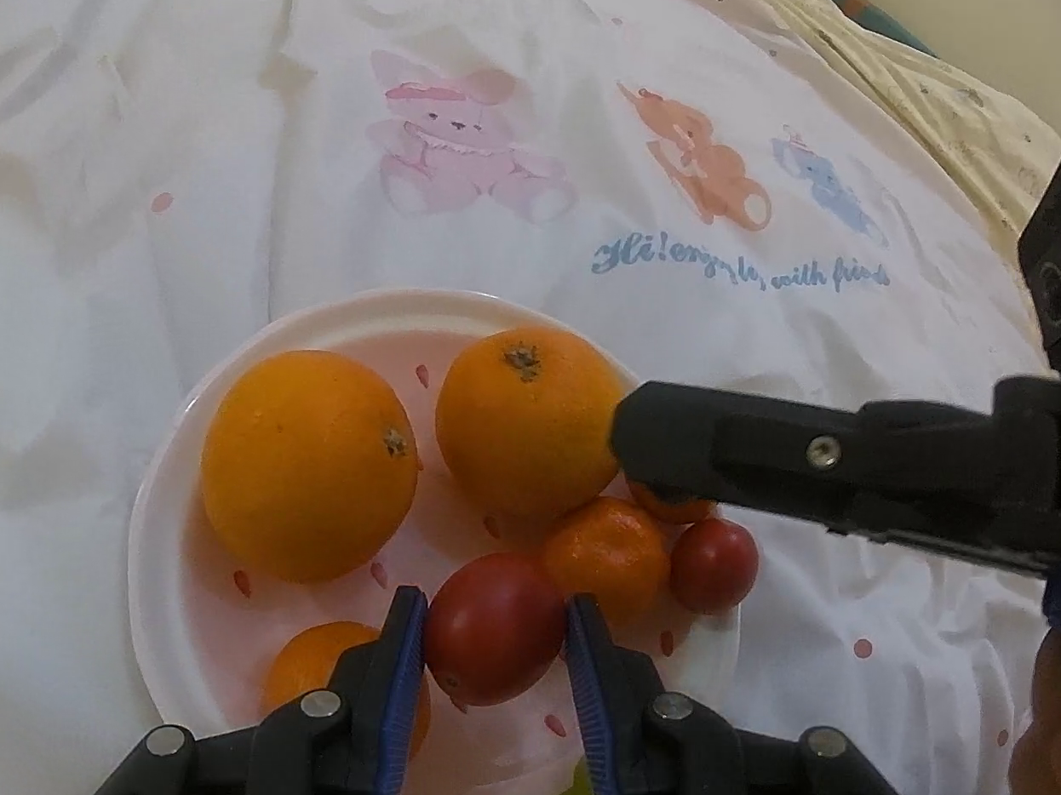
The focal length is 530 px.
Q: What's the distance from my viewpoint to the white plate located at (168,524)? Use millimetres. A rough figure will do.
A: Looks like 128 millimeters.
Q: Does a 70 millimeters opening suffice to grasp the held tomato located at (495,630) across its width?
A: Yes
Q: Straight-line distance, the white cloth located at (65,354) to the white plate located at (168,524)? Use millimetres. A rough figure will do.
A: 84 millimeters or so.
